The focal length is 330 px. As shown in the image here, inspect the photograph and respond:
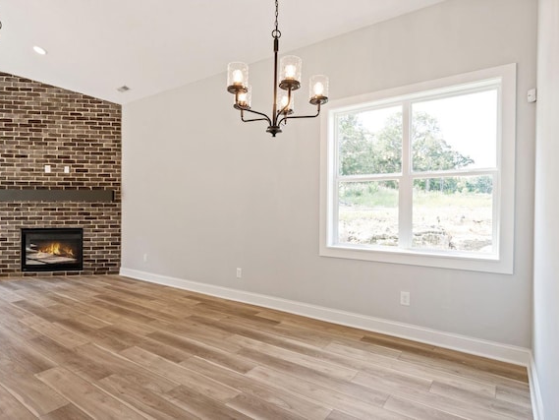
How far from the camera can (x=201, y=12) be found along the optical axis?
11.0ft

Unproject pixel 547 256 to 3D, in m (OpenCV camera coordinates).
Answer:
(1.48, 0.26, 1.89)

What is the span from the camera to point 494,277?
2.76m

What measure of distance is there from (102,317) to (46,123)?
3.90m

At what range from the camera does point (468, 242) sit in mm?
2989

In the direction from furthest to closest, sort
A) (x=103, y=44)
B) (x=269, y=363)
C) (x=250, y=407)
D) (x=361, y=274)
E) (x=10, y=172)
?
(x=10, y=172)
(x=103, y=44)
(x=361, y=274)
(x=269, y=363)
(x=250, y=407)

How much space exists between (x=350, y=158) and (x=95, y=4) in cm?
312

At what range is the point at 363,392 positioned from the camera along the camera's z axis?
2.23 m

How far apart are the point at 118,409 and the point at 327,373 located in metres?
1.41

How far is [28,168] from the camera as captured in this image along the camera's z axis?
5.52m

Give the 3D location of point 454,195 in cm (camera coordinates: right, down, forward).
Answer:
(156, -13, 303)

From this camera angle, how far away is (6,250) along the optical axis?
5.46 metres

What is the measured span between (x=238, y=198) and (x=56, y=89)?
3999mm

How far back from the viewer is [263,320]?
11.7ft

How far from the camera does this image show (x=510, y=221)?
2.69m

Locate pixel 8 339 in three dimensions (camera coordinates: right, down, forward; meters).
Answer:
(-2.42, 1.16, 2.88)

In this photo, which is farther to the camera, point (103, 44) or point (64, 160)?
point (64, 160)

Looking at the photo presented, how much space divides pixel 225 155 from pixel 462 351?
10.9ft

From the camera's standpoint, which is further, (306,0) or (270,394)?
(306,0)

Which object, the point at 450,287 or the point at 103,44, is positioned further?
the point at 103,44

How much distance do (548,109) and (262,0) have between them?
2467 millimetres

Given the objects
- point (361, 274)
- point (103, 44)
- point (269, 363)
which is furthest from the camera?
point (103, 44)

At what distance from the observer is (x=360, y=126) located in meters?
3.55
